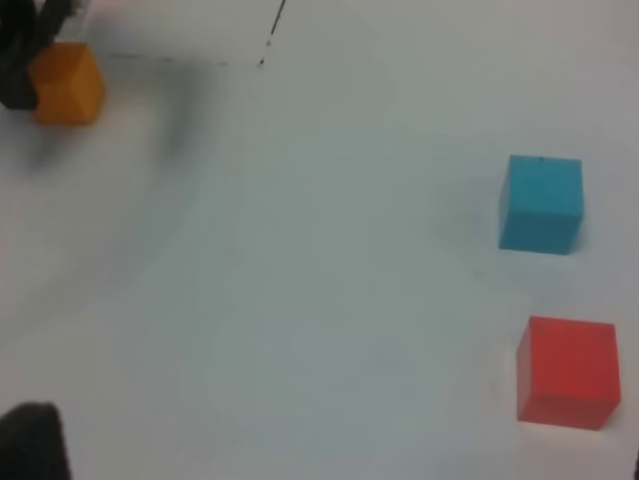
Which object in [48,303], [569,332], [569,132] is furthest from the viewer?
[569,132]

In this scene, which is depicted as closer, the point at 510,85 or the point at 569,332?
the point at 569,332

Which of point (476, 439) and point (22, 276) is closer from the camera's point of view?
point (476, 439)

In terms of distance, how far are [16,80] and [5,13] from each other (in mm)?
36

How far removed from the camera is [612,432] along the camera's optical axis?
13.93 inches

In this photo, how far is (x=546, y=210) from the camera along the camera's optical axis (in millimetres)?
394

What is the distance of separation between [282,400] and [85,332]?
118 mm

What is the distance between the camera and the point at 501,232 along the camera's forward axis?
418 millimetres

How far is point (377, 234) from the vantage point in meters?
0.430

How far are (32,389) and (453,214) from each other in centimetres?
25.9

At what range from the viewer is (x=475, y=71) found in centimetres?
51.5

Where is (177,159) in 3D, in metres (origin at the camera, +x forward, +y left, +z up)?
(0.471, 0.094, 0.054)

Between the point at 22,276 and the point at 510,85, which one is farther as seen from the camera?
the point at 510,85

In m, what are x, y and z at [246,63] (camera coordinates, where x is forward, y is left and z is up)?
(0.526, 0.054, 0.130)

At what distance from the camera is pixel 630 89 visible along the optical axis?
1.638ft

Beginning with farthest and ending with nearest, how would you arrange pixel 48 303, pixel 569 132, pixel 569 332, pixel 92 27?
1. pixel 92 27
2. pixel 569 132
3. pixel 48 303
4. pixel 569 332

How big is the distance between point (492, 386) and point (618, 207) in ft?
0.491

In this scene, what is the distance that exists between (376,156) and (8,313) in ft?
0.795

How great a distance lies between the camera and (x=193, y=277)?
0.415 m

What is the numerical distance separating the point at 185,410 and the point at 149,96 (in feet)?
0.797

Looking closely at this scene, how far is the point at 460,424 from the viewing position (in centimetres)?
35.9

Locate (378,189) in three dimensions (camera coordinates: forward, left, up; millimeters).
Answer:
(452, -38, 32)

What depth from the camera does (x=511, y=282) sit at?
0.407 metres
